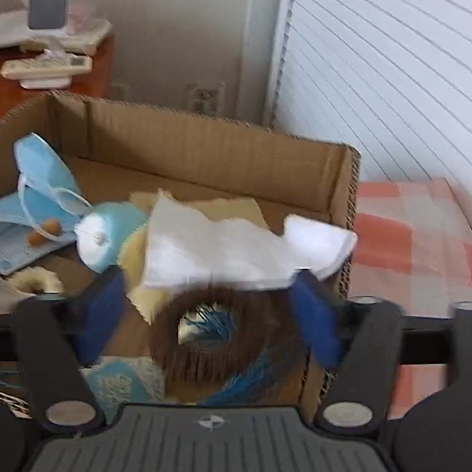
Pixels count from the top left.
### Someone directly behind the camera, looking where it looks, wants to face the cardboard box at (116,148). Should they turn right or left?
Left

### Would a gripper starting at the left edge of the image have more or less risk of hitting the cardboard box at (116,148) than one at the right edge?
More

